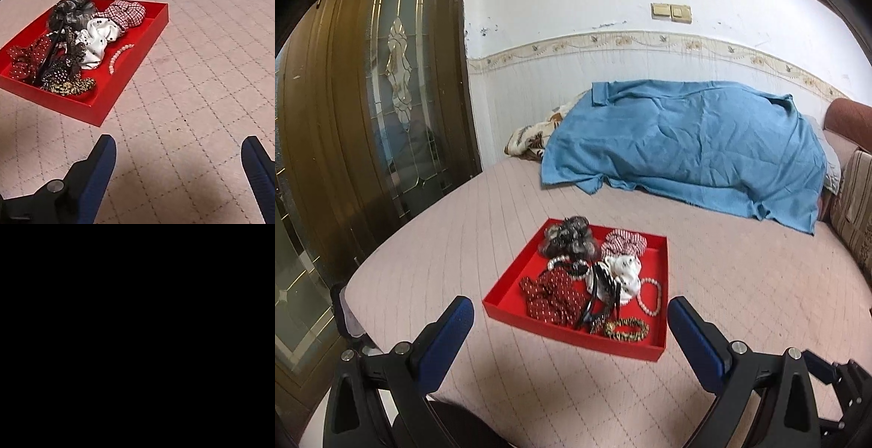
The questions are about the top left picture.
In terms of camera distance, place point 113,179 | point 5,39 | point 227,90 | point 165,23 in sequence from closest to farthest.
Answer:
1. point 113,179
2. point 227,90
3. point 165,23
4. point 5,39

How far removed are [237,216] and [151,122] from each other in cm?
13.3

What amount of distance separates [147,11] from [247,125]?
265 mm

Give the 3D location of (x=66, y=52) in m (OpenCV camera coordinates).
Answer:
(-0.092, -0.072, 0.289)

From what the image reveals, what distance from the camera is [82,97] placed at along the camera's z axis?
0.966 ft

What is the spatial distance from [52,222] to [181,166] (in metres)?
0.167

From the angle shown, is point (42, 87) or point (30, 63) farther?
point (30, 63)

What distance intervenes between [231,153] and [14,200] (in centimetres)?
19.5

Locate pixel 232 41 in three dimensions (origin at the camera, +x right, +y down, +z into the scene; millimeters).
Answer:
(144, -106, 328)

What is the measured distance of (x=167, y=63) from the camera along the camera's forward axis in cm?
31.8

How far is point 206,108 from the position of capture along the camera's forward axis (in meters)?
0.258

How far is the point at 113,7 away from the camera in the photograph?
38.4 centimetres

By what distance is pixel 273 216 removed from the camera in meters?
0.066

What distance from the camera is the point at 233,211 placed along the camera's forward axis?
0.180 m

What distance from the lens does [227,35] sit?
1.111 feet

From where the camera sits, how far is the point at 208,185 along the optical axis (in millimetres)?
200

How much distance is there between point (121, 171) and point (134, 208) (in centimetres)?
4.0

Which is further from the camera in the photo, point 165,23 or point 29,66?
point 165,23

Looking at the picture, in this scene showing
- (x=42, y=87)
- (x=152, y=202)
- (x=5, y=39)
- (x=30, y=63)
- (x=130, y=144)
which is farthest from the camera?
(x=5, y=39)

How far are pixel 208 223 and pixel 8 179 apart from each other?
0.714 ft

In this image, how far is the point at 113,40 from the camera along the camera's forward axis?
13.06 inches

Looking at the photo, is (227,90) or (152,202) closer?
(152,202)

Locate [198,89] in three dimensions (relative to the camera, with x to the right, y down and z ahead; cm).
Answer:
(7.4, -2.7, 28.0)
